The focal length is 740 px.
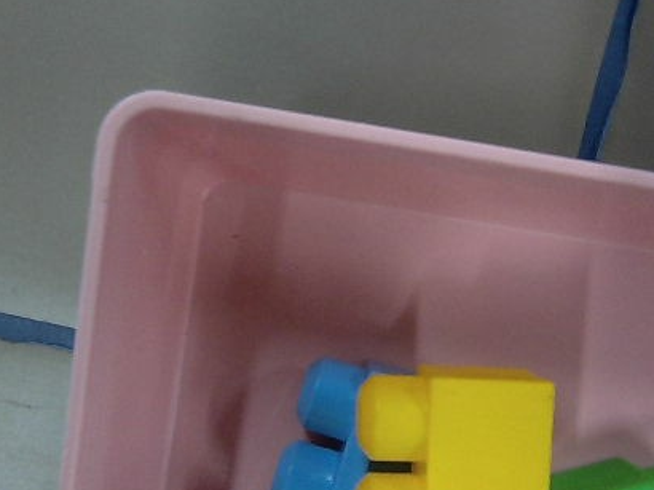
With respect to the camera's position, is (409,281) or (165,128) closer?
(165,128)

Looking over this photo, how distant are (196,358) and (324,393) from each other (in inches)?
2.37

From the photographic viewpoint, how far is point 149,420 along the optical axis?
0.27 metres

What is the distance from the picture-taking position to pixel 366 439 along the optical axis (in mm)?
231

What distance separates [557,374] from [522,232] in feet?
0.20

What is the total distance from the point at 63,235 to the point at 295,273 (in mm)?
95

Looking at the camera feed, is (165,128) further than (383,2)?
No

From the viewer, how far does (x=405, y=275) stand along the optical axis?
0.30 meters

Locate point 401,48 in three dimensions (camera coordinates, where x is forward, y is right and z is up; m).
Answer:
(0.307, 0.030, 0.080)

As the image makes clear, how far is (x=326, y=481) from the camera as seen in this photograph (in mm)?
269

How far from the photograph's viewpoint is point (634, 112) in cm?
30.9

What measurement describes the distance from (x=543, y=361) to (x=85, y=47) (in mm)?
227

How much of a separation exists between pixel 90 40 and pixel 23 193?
0.220ft

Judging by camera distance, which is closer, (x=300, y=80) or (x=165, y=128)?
(x=165, y=128)

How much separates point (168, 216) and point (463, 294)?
0.12 m

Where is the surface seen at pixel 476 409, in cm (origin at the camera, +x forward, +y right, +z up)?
(21.5, 4.4, -4.9)

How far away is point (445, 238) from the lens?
30.5 centimetres

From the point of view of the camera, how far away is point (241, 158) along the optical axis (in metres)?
0.25

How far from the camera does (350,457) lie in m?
0.27

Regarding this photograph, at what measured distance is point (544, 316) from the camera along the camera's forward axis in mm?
306

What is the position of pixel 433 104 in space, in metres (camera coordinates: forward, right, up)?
(0.308, 0.044, 0.058)
